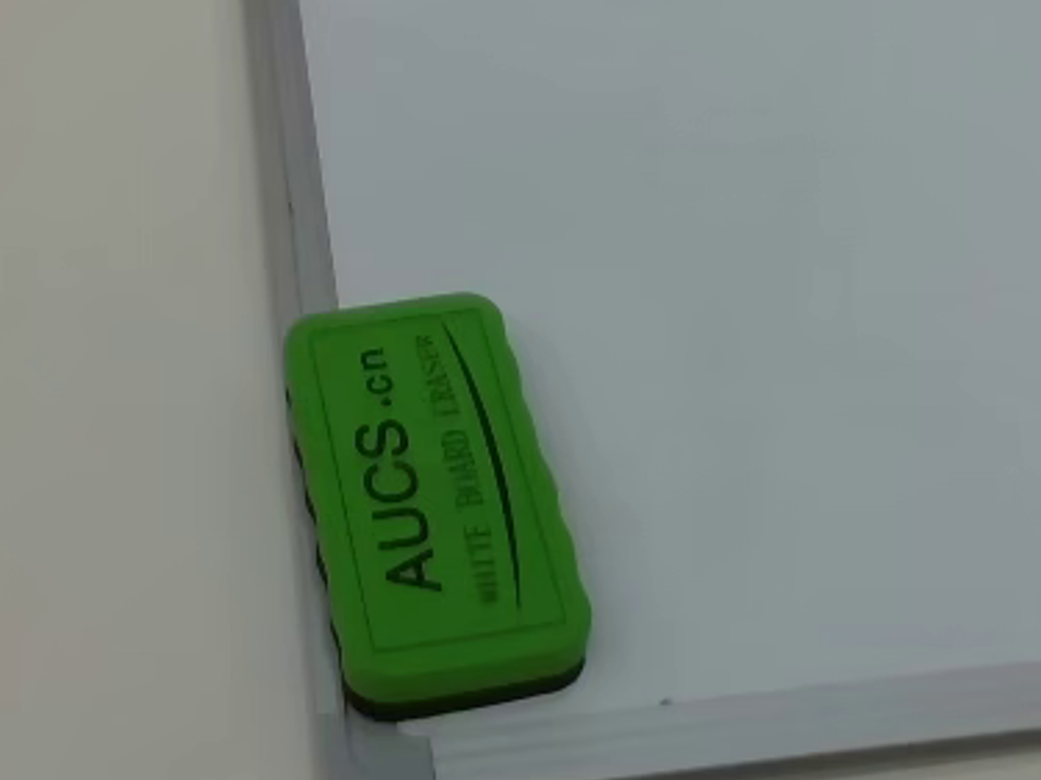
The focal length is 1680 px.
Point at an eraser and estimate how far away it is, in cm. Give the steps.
Position in the image: (431, 503)
Opposite edges: (311, 528), (554, 479)
Size in pixels = sqrt((554 - 311)^2 + (528 - 479)^2) = 248 px
True size ≈ 6.0 cm
Depth = focal length * true size / size in pixels = 1680 * 6.0 / 248 = 40.6 cm
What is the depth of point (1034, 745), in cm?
39.9
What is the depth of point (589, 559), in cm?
42.6
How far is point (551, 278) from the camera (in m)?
0.479
